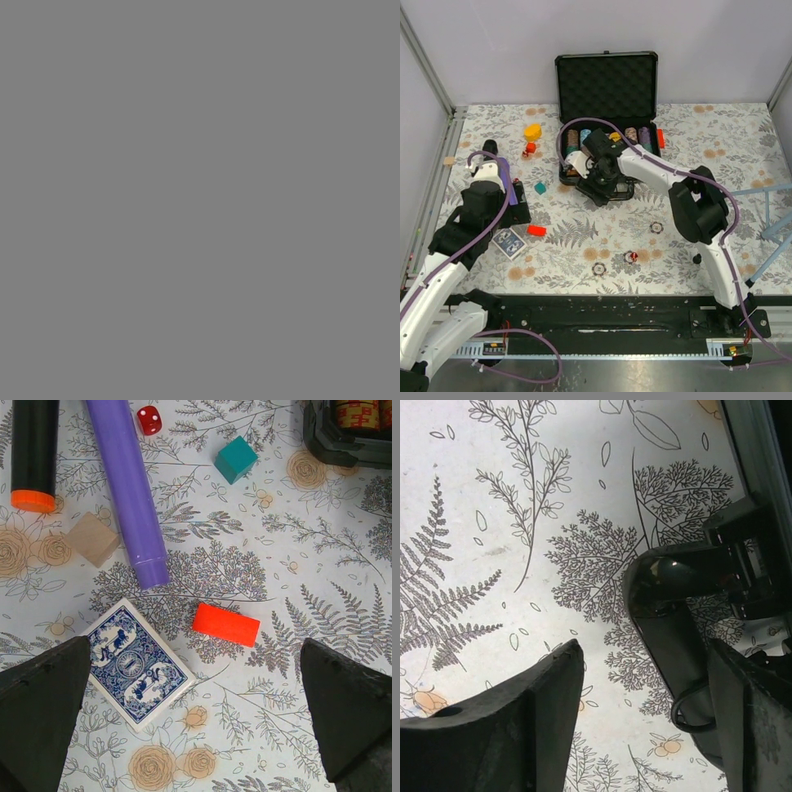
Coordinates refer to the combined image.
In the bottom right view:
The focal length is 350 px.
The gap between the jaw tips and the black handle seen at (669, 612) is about 0.9 in.
